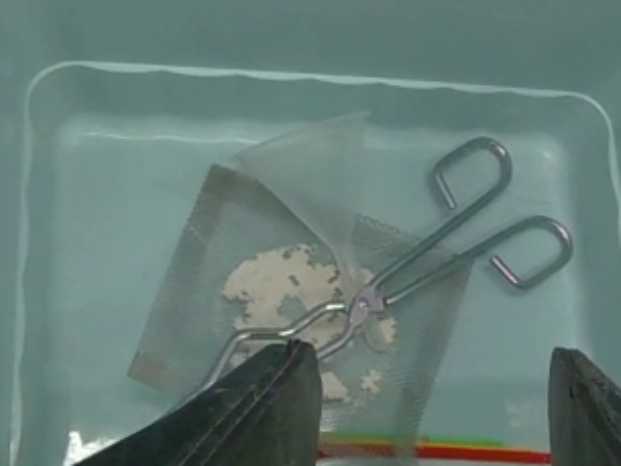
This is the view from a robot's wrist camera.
In this picture, how far from the camera is the surface at x=446, y=102? Answer: 40.9 cm
Could you estimate how far the surface at x=192, y=178 is from the camera? Answer: 40.9 cm
Next, the distance between the surface at x=192, y=178 and the surface at x=66, y=361. Answer: 9.5 cm
Under 85 cm from the camera, the surface at x=66, y=361? Answer: yes
What's the z-distance of the surface at x=491, y=153 from the camera? Answer: 43.5 cm
What's the depth of the surface at x=318, y=216 in this frame? Answer: 40.8 cm
does the surface at x=493, y=149 sit further than 30 cm away from the lens Answer: yes
